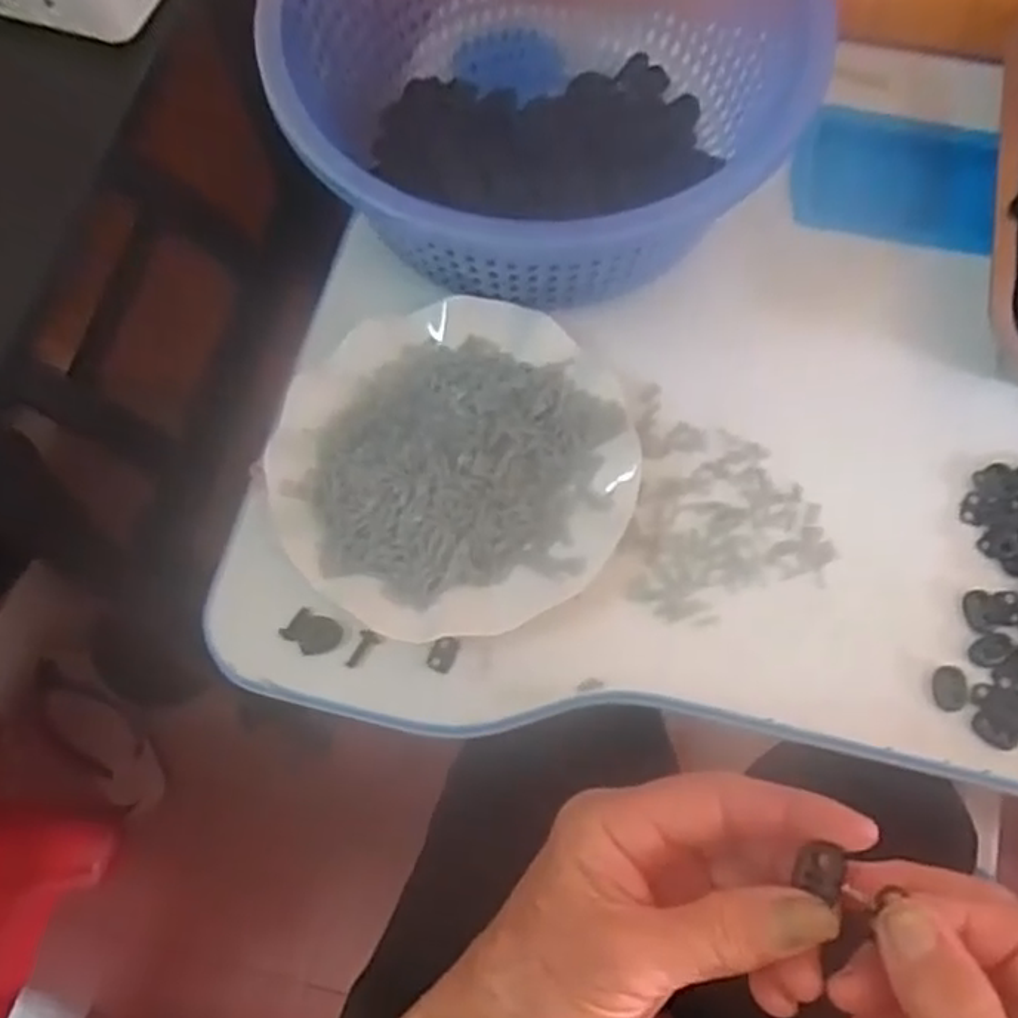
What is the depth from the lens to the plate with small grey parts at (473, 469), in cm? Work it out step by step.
Edges: (260, 469), (642, 469)
Physical span across the line of sight ≈ 19.7 cm
Span in pixels = 642 - 260 = 382 px
Focal length ≈ 910 px
Distance from the camera = focal length * physical span / span in pixels = 910 * 19.7 / 382 = 46.9 cm
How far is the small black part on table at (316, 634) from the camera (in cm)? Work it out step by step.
Edges: (295, 612), (337, 647)
Physical span across the line of sight ≈ 2.7 cm
Span in pixels = sqrt((337 - 295)^2 + (647 - 612)^2) = 55 px
Distance from the camera = focal length * physical span / span in pixels = 910 * 2.7 / 55 = 44.7 cm
